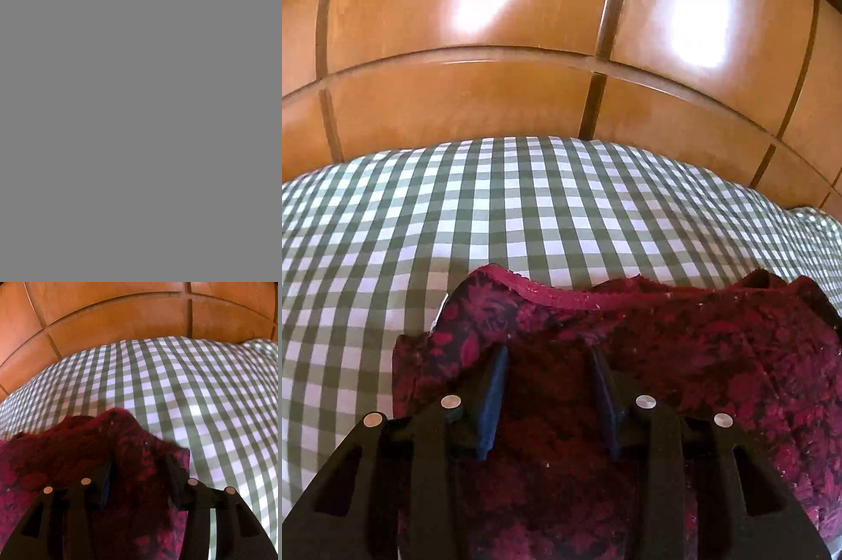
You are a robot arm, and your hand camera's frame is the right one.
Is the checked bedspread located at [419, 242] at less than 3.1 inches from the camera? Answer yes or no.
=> no
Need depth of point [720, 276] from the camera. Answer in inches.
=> 8.6
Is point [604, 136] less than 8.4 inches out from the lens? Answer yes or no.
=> no
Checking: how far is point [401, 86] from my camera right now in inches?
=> 8.2
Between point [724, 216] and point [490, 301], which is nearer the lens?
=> point [490, 301]
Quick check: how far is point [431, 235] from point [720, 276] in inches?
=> 10.1
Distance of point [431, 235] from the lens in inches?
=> 7.6
